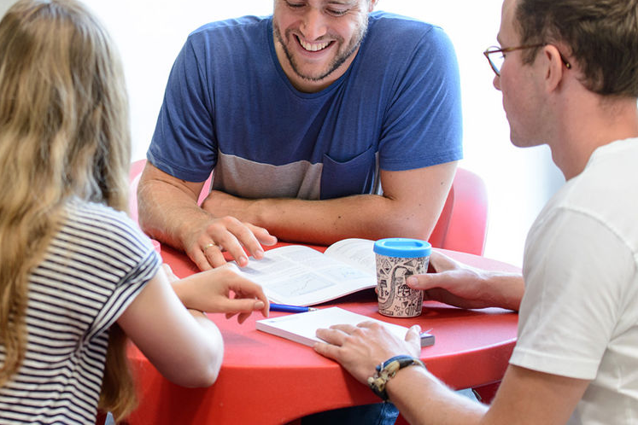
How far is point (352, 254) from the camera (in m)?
4.87
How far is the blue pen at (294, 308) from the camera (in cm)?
456.3
